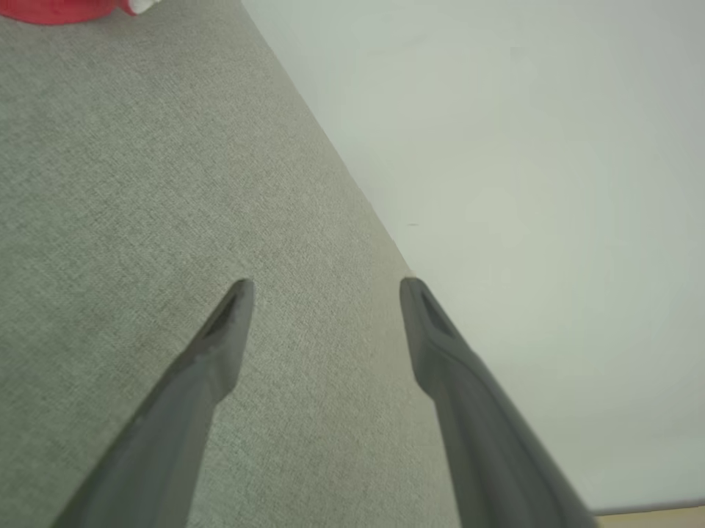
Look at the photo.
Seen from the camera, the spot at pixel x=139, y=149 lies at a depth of 0.176 meters.
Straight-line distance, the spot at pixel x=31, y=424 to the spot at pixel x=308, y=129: 0.335 meters.
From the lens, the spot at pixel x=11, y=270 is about 0.115 meters away.
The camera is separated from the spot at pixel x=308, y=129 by 0.371 meters.
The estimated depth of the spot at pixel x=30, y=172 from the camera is 0.130 meters.
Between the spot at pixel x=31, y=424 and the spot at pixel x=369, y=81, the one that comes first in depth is the spot at pixel x=31, y=424.
